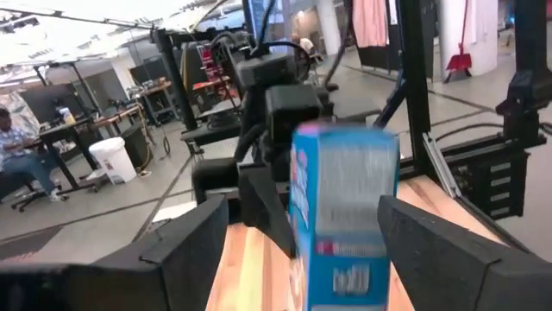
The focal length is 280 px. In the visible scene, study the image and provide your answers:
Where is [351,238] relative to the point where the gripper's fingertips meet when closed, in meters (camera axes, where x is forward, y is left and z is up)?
(0.017, -0.023, -0.017)

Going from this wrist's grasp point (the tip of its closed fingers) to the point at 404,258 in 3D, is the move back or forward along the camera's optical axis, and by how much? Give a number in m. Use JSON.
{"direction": "back", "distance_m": 0.022}

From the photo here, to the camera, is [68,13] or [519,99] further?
[68,13]

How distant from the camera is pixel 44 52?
4377 mm

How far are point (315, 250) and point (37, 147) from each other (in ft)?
16.294

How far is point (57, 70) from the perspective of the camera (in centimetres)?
450.4

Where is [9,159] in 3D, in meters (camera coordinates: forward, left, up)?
(3.671, 3.562, -0.015)

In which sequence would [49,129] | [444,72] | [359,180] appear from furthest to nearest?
1. [444,72]
2. [49,129]
3. [359,180]

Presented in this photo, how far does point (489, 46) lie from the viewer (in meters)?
3.682

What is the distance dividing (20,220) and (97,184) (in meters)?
0.967

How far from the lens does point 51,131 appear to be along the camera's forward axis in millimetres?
3581

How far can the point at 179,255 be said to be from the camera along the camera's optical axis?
0.066 meters

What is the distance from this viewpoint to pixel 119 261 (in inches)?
2.32

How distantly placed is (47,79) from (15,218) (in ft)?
7.270

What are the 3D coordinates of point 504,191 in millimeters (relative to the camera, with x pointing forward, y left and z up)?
(685, -559, -82)

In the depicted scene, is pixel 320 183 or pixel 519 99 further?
pixel 519 99

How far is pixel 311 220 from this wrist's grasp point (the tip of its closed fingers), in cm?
2.1

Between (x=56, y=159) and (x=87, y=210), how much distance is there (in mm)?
1063

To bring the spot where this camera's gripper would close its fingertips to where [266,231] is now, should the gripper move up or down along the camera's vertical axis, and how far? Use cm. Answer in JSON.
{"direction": "down", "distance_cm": 3.9}

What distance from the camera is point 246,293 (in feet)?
1.635

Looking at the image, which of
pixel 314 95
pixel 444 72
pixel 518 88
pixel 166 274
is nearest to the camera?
pixel 166 274

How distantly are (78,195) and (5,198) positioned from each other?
1494 millimetres

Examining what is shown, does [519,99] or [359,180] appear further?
[519,99]

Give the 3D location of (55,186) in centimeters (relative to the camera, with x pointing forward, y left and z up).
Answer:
(400.1, 322.5, -40.4)

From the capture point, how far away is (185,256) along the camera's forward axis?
69 mm

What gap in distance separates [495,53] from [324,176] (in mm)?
4828

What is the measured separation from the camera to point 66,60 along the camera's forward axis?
4.522 m
